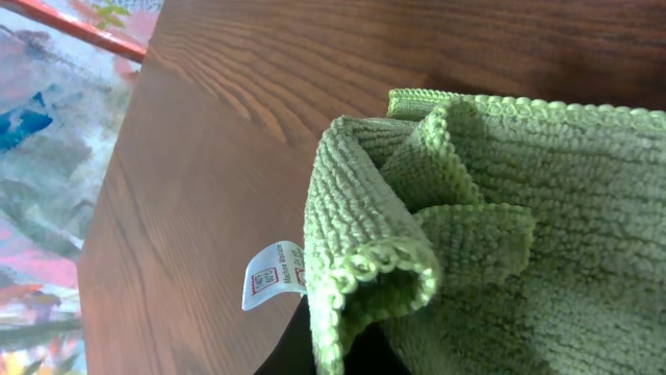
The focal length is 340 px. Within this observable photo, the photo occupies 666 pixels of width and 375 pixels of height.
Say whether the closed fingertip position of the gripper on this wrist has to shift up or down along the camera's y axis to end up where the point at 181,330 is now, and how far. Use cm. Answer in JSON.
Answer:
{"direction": "down", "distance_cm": 9.8}

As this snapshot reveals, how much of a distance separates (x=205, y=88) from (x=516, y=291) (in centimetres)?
36.6

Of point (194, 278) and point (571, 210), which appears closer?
point (571, 210)

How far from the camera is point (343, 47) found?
8.79 inches

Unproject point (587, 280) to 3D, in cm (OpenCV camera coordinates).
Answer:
(7.5, 2.8, 9.8)

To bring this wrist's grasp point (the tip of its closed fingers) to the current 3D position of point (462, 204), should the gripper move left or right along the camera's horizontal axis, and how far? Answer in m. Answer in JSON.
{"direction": "right", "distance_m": 0.041}

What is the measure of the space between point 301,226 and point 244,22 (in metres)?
0.24

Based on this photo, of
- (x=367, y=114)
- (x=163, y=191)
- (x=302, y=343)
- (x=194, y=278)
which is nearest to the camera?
(x=302, y=343)

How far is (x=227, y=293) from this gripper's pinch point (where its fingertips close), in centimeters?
19.6

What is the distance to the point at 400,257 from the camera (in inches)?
2.59

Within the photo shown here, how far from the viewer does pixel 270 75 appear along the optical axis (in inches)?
11.15

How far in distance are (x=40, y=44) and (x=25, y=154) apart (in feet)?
0.82

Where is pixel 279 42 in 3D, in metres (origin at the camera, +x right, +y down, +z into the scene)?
(-0.042, -0.121, 0.283)

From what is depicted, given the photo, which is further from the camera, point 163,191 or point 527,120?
point 163,191

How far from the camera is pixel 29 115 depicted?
735 mm

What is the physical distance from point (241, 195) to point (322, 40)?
13.6cm

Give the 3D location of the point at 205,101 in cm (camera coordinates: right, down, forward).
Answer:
(-13.7, -9.3, 37.1)

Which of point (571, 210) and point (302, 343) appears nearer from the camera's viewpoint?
point (302, 343)

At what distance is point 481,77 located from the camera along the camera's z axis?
5.97 inches

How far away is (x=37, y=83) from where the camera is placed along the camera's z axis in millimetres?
722

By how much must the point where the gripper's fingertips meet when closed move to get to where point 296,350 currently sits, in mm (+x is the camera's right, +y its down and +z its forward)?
(-6, -6, -35)

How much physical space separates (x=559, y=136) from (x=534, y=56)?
2.16 inches

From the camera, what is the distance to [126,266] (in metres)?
0.46

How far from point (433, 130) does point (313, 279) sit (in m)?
0.06

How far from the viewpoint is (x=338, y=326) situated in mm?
62

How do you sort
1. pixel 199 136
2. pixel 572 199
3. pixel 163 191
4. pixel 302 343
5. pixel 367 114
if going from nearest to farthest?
pixel 302 343, pixel 572 199, pixel 367 114, pixel 199 136, pixel 163 191

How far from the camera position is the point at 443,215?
0.10 metres
